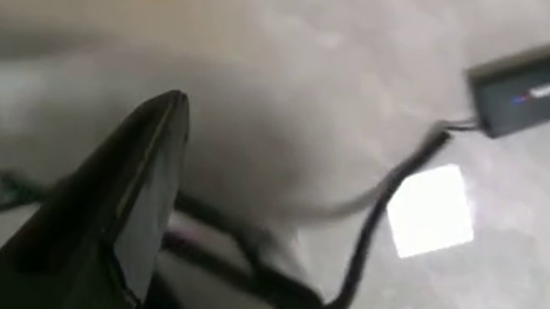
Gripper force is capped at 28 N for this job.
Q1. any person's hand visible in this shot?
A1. No, there's no hand in view.

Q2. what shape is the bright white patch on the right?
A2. roughly square

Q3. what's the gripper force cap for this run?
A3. The gripper force is capped at 28 N.

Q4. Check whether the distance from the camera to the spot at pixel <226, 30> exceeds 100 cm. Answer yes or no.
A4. no

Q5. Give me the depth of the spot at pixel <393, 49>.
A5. 83.0 cm

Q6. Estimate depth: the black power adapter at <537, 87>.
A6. 82.6 cm

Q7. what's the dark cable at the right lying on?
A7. a pale, mottled surface

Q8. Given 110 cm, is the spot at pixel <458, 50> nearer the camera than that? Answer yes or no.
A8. yes

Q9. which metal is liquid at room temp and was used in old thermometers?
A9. mercury

